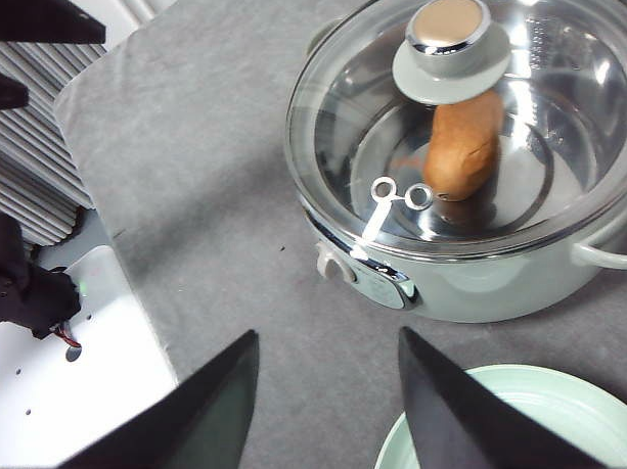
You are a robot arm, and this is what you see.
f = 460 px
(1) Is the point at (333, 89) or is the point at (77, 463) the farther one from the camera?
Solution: the point at (333, 89)
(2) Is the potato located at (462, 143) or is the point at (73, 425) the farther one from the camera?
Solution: the point at (73, 425)
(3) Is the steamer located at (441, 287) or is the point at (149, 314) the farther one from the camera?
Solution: the point at (149, 314)
